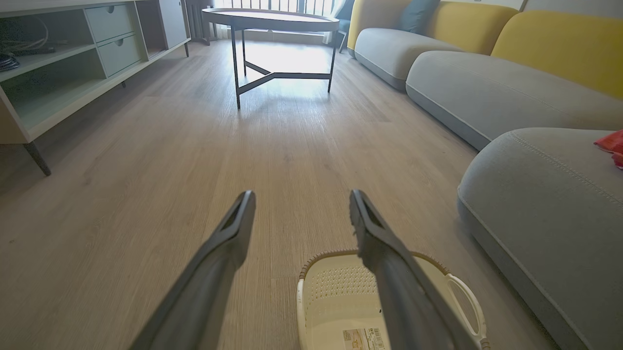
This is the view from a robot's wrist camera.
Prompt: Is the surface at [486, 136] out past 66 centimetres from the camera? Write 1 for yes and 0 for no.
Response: 1

